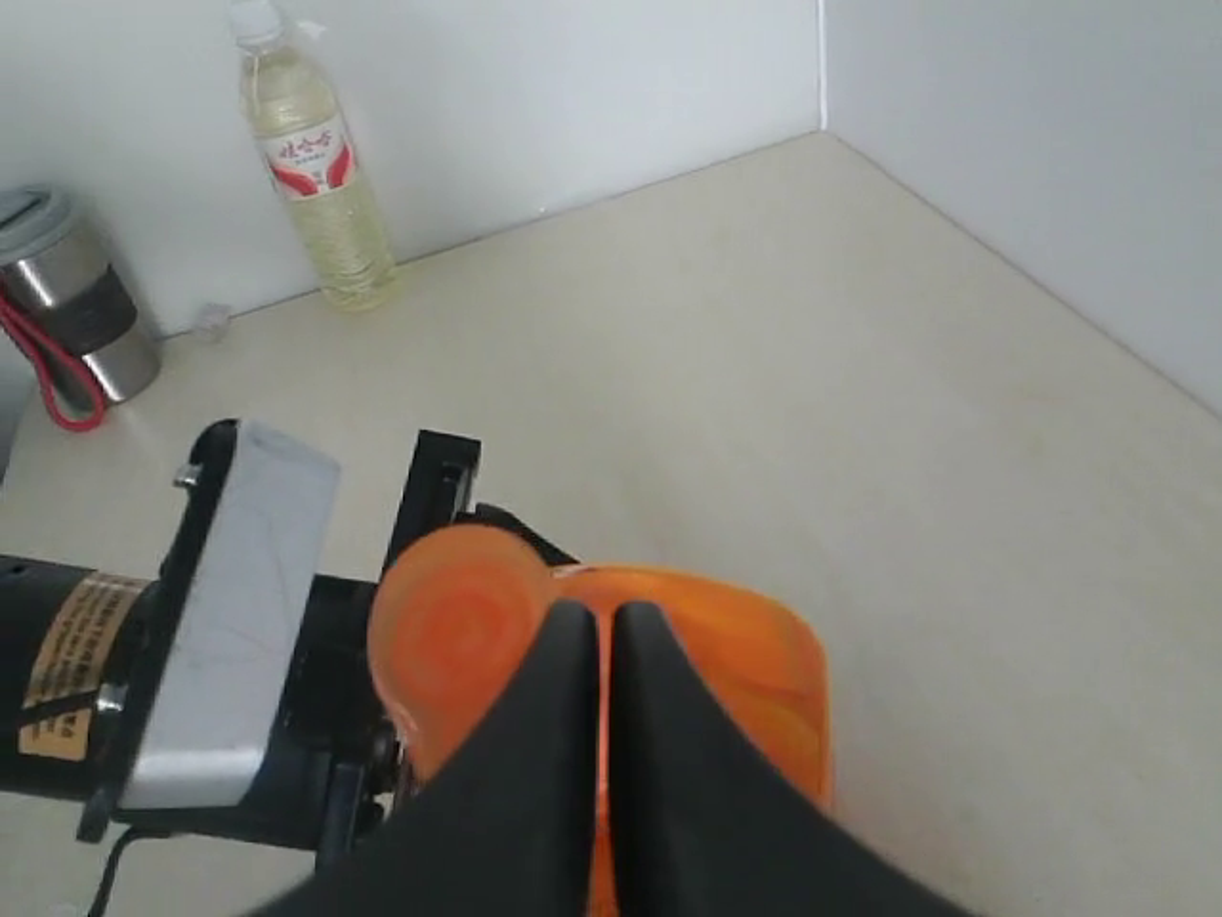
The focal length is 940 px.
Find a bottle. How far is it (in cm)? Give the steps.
Position in the image: (291, 106)
Edges: (270, 168), (347, 135)
Size in pixels = √((347 - 270)² + (168 - 135)²) = 84 px
Actual size ≈ 5.9 cm
Depth = focal length × actual size / size in pixels = 940 × 5.9 / 84 = 66.0 cm
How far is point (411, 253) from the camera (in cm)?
79.8
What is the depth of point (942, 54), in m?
0.657
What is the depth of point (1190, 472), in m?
0.508
